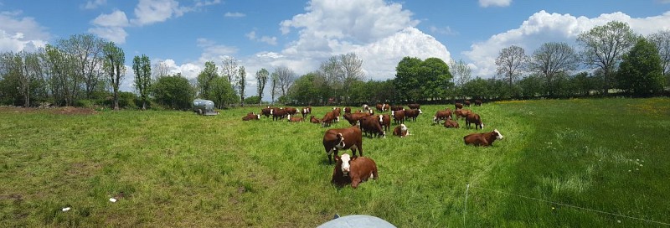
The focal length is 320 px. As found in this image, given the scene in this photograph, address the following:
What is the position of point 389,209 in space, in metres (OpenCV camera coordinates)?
(1.20, 2.11, 7.18)

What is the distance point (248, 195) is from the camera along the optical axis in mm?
8219

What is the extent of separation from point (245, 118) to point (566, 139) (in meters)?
25.0

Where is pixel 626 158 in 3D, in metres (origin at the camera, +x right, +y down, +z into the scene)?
(8.69, 1.34, 9.64)

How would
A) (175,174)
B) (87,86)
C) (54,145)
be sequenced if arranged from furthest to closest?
(87,86), (54,145), (175,174)

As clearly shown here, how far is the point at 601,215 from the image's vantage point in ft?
18.7

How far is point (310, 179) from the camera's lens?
31.2 ft

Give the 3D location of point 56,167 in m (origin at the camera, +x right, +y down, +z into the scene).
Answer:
(-8.68, 1.66, 10.06)

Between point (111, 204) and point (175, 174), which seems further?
point (175, 174)

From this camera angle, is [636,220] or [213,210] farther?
[213,210]

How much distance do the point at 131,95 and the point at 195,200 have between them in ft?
226

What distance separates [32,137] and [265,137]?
34.5 feet

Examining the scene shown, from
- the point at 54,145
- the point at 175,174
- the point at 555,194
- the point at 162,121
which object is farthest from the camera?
the point at 162,121

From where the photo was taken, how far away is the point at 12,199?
7461 millimetres

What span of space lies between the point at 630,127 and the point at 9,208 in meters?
24.8

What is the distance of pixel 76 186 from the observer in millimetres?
8508

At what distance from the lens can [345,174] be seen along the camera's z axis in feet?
29.7

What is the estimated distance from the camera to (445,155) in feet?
39.8

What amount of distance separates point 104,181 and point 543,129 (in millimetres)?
20052

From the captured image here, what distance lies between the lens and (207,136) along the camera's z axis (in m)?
17.8

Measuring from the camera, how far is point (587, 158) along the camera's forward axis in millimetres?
10219

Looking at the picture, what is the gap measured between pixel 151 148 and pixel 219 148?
2.76 m

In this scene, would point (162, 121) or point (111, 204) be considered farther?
point (162, 121)
